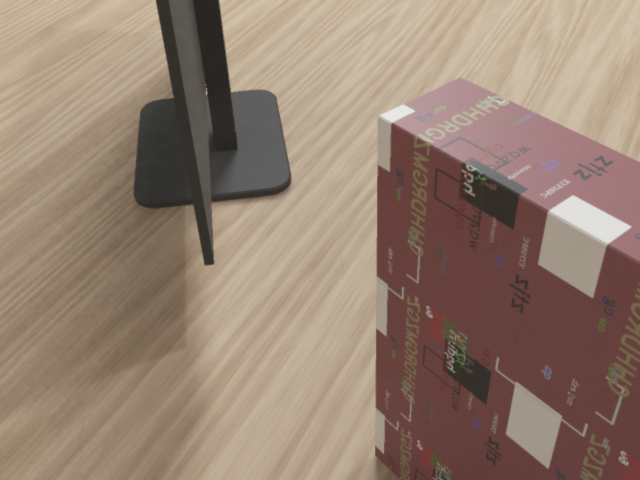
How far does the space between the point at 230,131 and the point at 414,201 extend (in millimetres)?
500

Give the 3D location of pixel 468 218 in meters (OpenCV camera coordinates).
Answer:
(0.070, -0.010, 0.361)

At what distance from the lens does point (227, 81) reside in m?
0.818

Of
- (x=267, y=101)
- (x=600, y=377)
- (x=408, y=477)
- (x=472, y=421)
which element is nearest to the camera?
(x=600, y=377)

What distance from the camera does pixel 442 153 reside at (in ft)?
1.166

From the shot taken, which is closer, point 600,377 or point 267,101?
point 600,377

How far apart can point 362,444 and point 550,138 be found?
304 millimetres

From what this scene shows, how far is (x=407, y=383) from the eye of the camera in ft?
1.572

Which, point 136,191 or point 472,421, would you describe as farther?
point 136,191

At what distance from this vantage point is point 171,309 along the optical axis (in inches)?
27.33

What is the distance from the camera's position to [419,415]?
48.5 centimetres

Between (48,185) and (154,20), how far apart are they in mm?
430

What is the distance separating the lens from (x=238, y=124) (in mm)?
915

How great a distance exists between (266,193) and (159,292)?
170mm

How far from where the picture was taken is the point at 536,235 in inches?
12.99

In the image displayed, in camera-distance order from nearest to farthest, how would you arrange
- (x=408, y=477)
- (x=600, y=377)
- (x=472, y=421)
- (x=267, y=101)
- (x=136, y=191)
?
(x=600, y=377) < (x=472, y=421) < (x=408, y=477) < (x=136, y=191) < (x=267, y=101)

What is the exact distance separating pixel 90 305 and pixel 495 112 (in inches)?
17.91

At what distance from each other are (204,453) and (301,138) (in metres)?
0.436

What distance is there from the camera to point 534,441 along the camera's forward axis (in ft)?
1.305

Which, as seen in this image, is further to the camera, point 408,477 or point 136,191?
point 136,191

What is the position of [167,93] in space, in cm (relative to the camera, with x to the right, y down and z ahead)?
(-19.8, -19.1, 100.1)

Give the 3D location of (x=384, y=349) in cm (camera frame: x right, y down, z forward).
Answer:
(4.1, 6.9, 48.3)

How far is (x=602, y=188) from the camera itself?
329 mm
